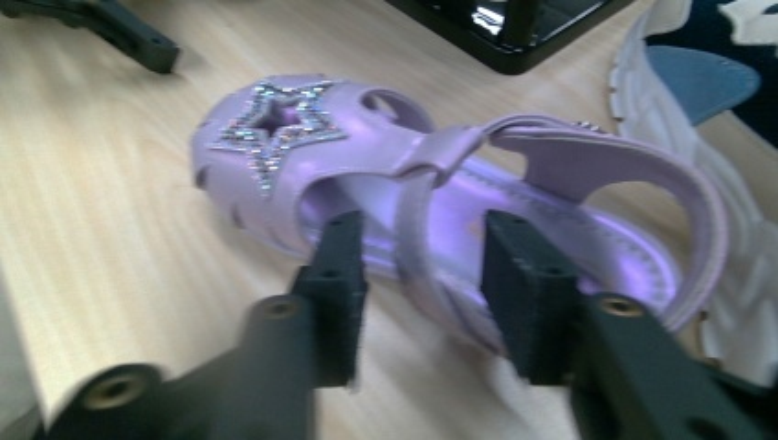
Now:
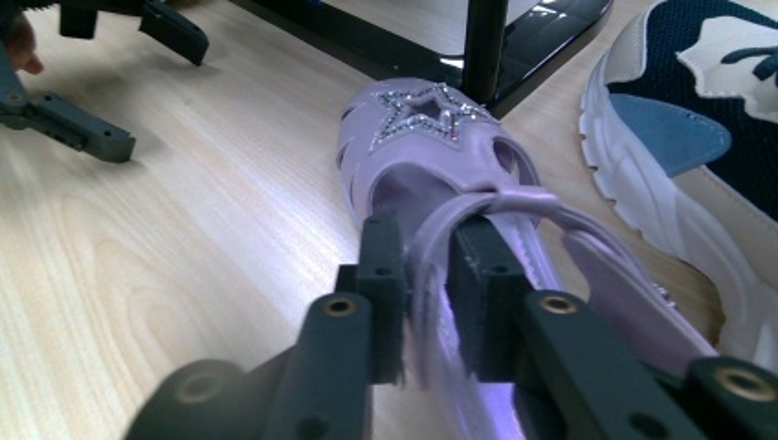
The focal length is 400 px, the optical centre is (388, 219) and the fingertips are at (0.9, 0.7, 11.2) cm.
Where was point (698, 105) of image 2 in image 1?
[733, 52]
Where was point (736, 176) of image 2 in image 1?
[760, 119]
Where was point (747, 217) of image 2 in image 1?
[761, 157]
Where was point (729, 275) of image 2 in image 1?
[735, 217]
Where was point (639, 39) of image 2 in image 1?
out of view
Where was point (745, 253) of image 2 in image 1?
[755, 195]
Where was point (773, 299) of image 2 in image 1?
[773, 235]
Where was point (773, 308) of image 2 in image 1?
[771, 243]
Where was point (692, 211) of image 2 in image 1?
[710, 159]
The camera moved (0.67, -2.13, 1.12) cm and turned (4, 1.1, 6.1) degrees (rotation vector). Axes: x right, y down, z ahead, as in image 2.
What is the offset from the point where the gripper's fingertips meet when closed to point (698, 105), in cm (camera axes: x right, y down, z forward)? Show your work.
In image 1: (733, 52)
Lens distortion: small
Corrected for the turn = (733, 52) rotated by (-4, -1.1, -6.1) degrees = (693, 53)
Shift in y = 53 - 105 = -52 px
Pixels from centre = 53 - 219 = -166 px
Depth = (focal length * move down - pixels from centre * move ahead) / shift = (400 * (-2.13) - (-166) * 1.12) / (-52) = (-852 - (-185.92)) / (-52) = -666.08 / (-52) = 12.8 cm
Right of the camera = (x - centre x) * depth / focal length = (698 - 388) * 12.8 / 400 = 9.9 cm
Down from the camera = (y - centre y) * depth / focal length = (105 - 219) * 12.8 / 400 = -3.6 cm
From the fingertips = (right, down, depth) - fingertips = (9.9, -3.6, 12.8) - (0.9, 0.7, 11.2) = (9.0, -4.3, 1.6) cm
Between the fingers? no
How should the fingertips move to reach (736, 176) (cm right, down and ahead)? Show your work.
In image 1: (760, 119)
Lens distortion: small
Corrected for the turn = (760, 119) rotated by (-4, -1.1, -6.1) degrees = (729, 113)
Shift in y = 113 - 176 = -63 px
Pixels from centre = 113 - 219 = -106 px
Depth = (focal length * move down - pixels from centre * move ahead) / shift = (400 * (-2.13) - (-106) * 1.12) / (-63) = (-852 - (-118.72)) / (-63) = -733.28 / (-63) = 11.6 cm
Right of the camera = (x - centre x) * depth / focal length = (736 - 388) * 11.6 / 400 = 10.1 cm
Down from the camera = (y - centre y) * depth / focal length = (176 - 219) * 11.6 / 400 = -1.2 cm
From the fingertips = (right, down, depth) - fingertips = (10.1, -1.2, 11.6) - (0.9, 0.7, 11.2) = (9.2, -1.9, 0.4) cm
Between the fingers? no
